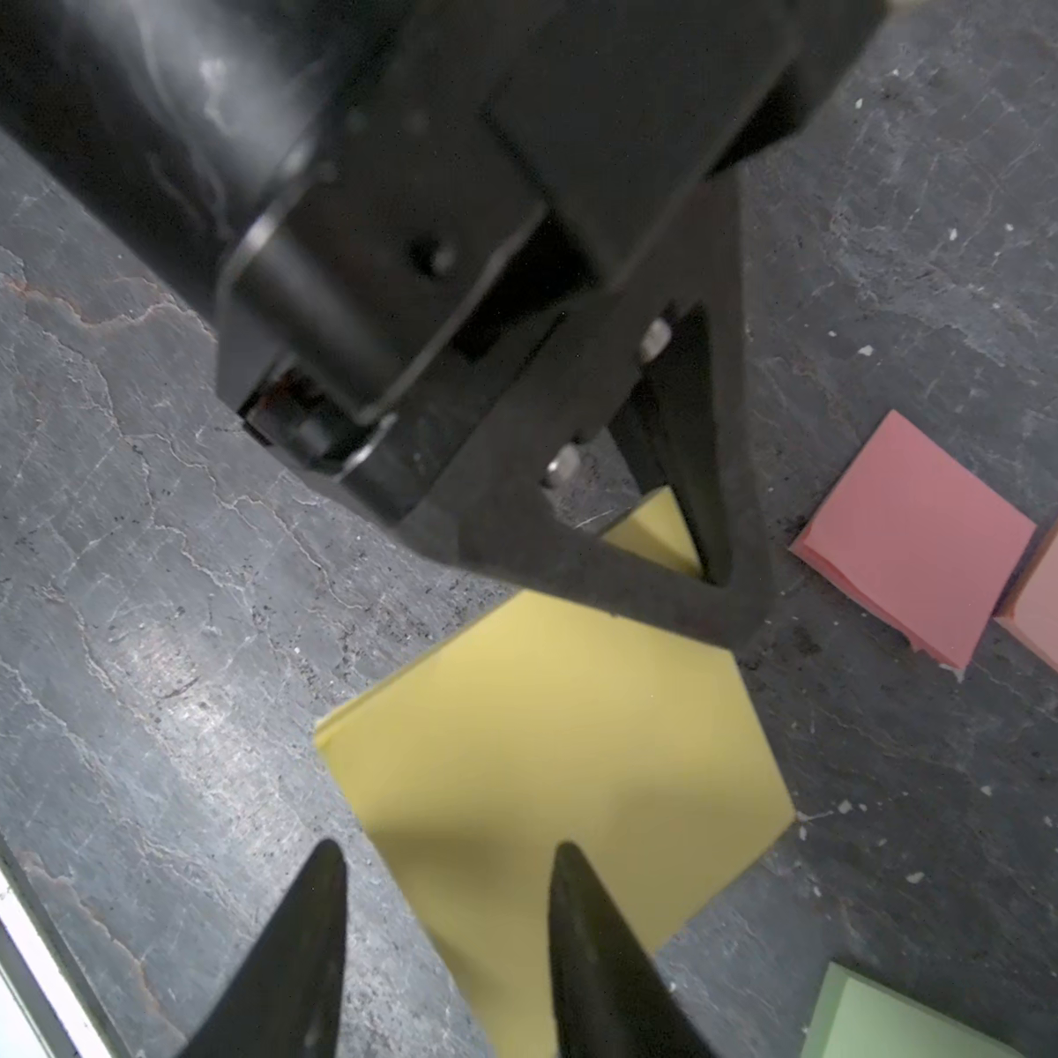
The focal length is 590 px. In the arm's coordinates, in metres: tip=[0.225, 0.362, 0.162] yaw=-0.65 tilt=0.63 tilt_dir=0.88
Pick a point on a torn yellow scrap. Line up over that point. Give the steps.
Torn yellow scrap: pixel (565, 725)
Where the gripper would land: (457, 857)
Offset right in the image ≈ 0.020 m
Offset up in the image ≈ 0.019 m
Image right, in the arm's axes = (cos(yaw), sin(yaw)) = (cos(-0.65), sin(-0.65)) = (0.796, -0.605)
Image up, in the arm's axes = (-sin(yaw), cos(yaw)) = (0.605, 0.796)
Move = offset right × image right + offset up × image up = 0.020 × (0.796, -0.605) + 0.019 × (0.605, 0.796) = (0.027, 0.003) m
Goal = tip + move = (0.225, 0.362) + (0.027, 0.003) = (0.252, 0.365) m
Length of the move = √(0.027² + 0.003²) = 0.027 m
Lined up before the move (within 0.02 m)? 0.027 ≥ 0.02, so no
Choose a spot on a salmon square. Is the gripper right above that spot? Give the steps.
Salmon square: pixel (918, 541)
Where the gripper would land: (457, 857)
Offset right in the image ≈ 0.200 m
Offset up in the image ≈ 0.072 m
Image right, in the arm's axes = (cos(yaw), sin(yaw)) = (cos(-0.65), sin(-0.65)) = (0.796, -0.605)
Image up, in the arm's axes = (-sin(yaw), cos(yaw)) = (0.605, 0.796)
Move = offset right × image right + offset up × image up = 0.200 × (0.796, -0.605) + 0.072 × (0.605, 0.796) = (0.203, -0.064) m
Goal = tip + move = (0.225, 0.362) + (0.203, -0.064) = (0.428, 0.298) m
Length of the move = √(0.203² + (-0.064)²) = 0.213 m
Lined up (within 0.02 m)? 0.213 ≥ 0.02, so no
